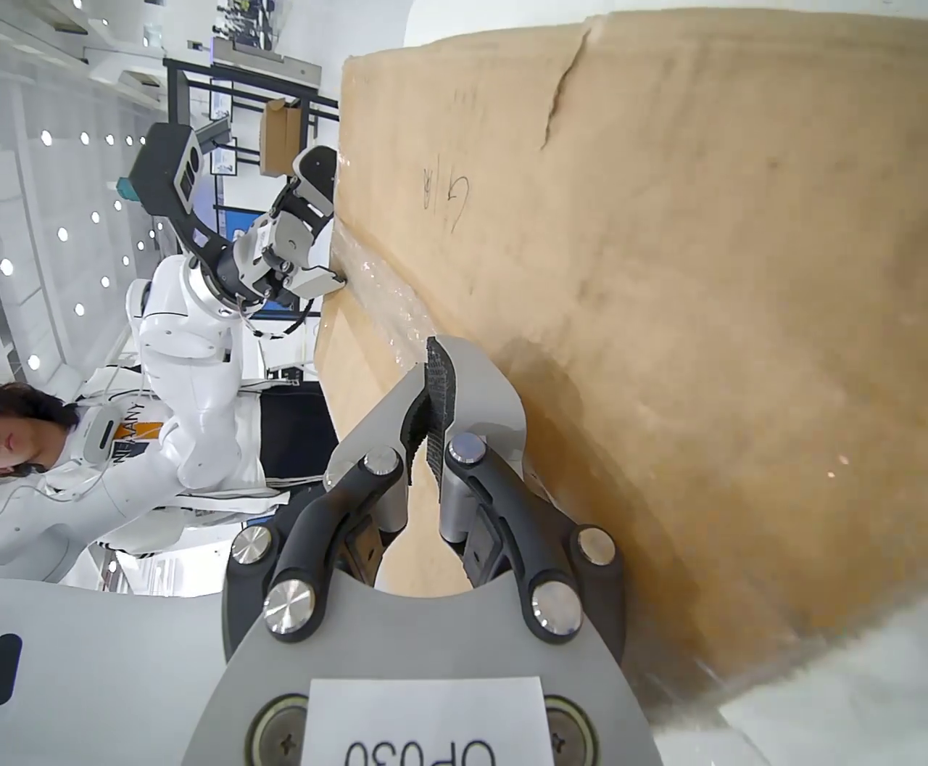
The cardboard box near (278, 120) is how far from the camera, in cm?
108.0

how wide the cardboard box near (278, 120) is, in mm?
130

